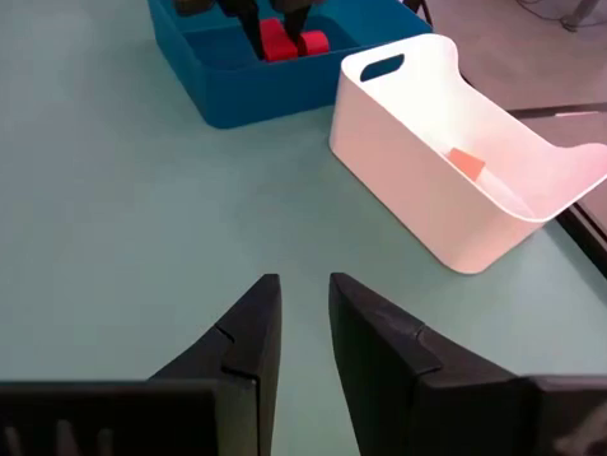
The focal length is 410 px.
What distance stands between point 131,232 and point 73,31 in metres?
0.284

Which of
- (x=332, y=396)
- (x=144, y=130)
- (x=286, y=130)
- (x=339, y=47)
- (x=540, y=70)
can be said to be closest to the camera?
(x=332, y=396)

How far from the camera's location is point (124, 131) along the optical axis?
0.357 m

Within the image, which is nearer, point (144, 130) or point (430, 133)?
point (144, 130)

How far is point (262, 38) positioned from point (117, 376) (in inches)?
13.46

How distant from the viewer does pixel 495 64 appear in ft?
7.352

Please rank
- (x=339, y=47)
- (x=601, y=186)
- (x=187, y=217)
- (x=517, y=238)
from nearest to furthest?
(x=517, y=238), (x=187, y=217), (x=339, y=47), (x=601, y=186)

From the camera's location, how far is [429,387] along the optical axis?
0.191 ft

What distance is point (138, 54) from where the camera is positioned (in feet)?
1.405

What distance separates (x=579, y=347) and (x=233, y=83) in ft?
1.088

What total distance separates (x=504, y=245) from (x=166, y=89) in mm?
329

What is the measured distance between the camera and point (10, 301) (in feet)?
0.825

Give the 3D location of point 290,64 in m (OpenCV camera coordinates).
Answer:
(-0.012, -0.140, 0.356)

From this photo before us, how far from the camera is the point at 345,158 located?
0.376m

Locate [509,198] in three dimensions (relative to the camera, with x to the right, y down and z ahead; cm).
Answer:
(18.9, -2.8, 39.8)

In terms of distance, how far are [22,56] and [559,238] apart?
53.3 centimetres

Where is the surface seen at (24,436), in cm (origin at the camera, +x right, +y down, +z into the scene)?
(-2.4, 1.8, 3.4)

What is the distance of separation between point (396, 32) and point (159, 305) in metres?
0.386

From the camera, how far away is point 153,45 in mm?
442

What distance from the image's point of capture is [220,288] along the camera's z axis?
287mm

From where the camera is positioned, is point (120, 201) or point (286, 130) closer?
point (120, 201)

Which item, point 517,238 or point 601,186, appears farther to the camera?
point 601,186

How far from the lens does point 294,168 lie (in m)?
0.370
